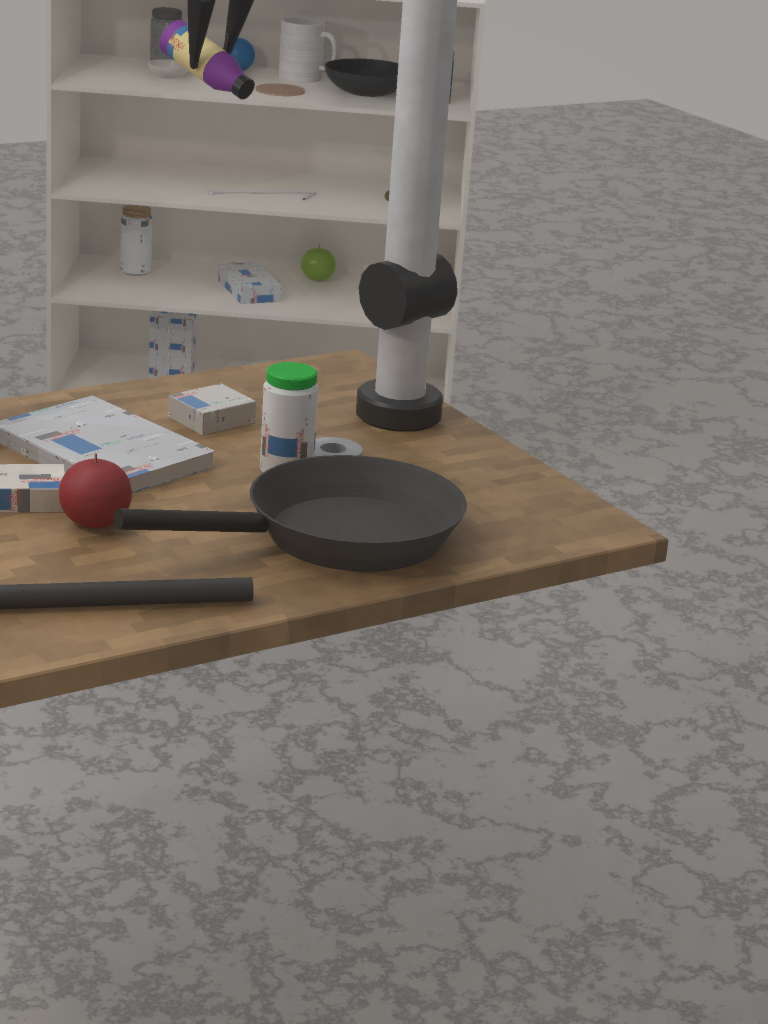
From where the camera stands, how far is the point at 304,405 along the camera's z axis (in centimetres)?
227.6

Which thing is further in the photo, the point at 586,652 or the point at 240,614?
the point at 586,652

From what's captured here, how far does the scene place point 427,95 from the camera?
233.6cm

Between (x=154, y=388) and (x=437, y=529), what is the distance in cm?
53.5

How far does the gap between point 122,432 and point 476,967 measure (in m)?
0.946

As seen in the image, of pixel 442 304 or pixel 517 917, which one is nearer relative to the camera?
pixel 442 304

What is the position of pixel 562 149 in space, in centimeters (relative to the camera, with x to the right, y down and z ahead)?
(66.1, -134.3, 732.6)

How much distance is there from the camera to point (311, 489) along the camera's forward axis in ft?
7.430

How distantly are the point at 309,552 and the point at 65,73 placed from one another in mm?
2072

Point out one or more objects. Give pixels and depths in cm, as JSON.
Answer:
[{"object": "pan", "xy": [334, 512], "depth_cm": 223.5}, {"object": "box", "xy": [211, 409], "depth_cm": 243.0}]

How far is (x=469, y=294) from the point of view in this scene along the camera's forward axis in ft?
18.437

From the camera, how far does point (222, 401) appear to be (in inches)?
96.75

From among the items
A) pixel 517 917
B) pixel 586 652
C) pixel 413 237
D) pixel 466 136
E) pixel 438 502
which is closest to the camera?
pixel 438 502

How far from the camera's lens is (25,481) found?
2193 mm

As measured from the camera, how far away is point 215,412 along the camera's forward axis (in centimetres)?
243.0

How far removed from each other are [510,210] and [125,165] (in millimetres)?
2572

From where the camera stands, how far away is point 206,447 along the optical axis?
7.681 feet

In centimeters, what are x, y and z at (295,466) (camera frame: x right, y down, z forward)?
(-10.1, -5.2, 225.8)
